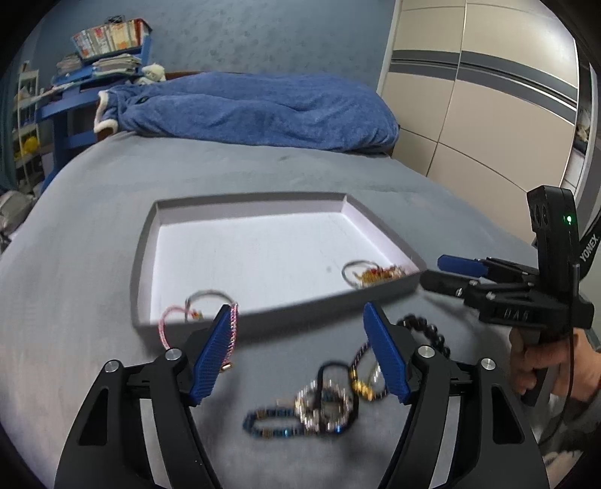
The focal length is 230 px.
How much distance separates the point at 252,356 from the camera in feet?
0.524

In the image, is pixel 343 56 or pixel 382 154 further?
pixel 343 56

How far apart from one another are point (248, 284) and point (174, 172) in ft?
1.226

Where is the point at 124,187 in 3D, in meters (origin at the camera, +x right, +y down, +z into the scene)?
(-0.343, -0.118, 0.343)

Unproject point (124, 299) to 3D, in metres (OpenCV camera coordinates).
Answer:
(-0.166, 0.048, 0.167)

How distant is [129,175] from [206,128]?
494 millimetres

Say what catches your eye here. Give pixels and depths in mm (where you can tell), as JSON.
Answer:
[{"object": "pink cord bracelet", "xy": [162, 327]}, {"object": "rumpled blue blanket", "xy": [262, 109], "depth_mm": 828}, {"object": "shallow grey box", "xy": [244, 198], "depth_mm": 302}, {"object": "black bead bracelet", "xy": [428, 331]}]

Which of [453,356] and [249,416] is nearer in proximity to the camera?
[249,416]

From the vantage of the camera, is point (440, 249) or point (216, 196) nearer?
point (216, 196)

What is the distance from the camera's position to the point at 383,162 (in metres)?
0.912

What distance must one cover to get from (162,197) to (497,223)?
4.867ft

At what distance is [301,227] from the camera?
32.2 centimetres

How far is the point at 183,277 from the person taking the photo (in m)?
0.207

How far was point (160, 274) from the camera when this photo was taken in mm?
201

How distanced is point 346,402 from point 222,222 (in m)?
0.256

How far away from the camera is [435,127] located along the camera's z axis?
124.5cm

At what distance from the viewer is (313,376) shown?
0.154 metres

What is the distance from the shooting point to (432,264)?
0.318m
